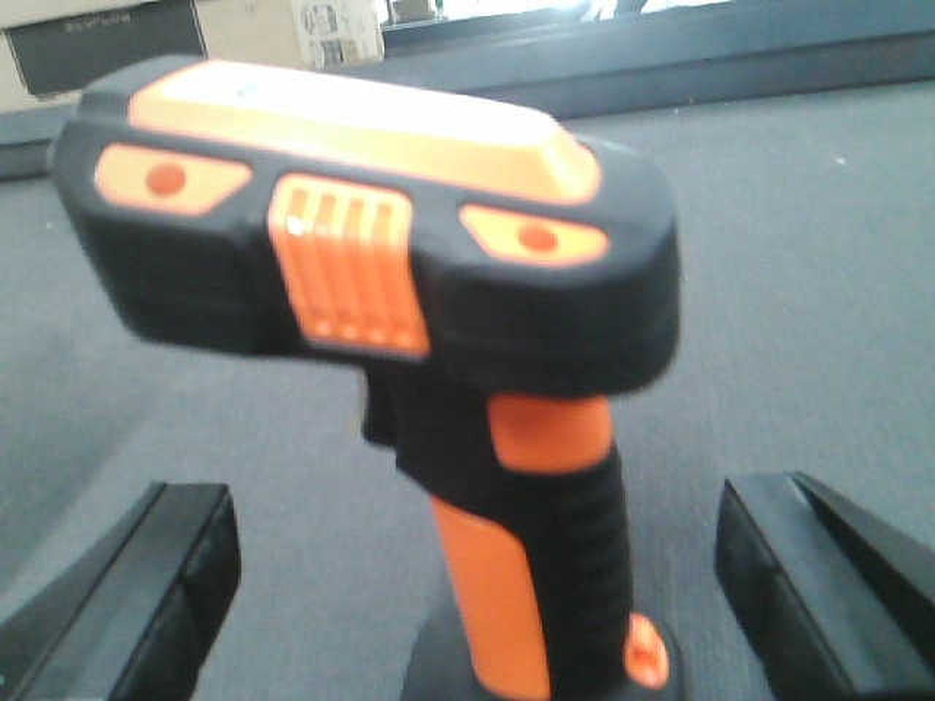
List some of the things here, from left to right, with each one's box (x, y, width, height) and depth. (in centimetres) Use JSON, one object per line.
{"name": "cardboard box", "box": [0, 0, 383, 112], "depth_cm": 78.6}
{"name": "orange black power drill", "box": [53, 57, 631, 644], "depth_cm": 10.1}

